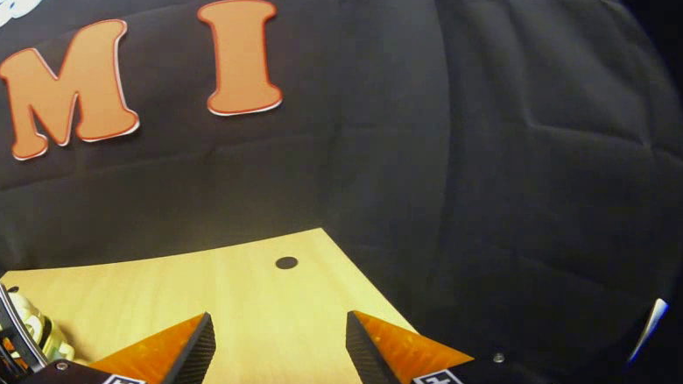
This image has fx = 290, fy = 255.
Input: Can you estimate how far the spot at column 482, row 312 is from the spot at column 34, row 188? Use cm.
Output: 123.3
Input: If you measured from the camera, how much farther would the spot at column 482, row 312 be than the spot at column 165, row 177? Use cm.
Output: 11.8
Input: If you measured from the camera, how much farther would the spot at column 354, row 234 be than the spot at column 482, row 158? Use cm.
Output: 25.2
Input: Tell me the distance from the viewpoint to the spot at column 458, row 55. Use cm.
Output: 55.4
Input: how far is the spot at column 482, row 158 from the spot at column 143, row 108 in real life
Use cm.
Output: 74.9
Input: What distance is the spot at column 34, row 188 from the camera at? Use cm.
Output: 36.6
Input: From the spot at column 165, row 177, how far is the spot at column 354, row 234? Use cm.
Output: 55.9
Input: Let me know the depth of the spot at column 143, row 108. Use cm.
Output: 44.8
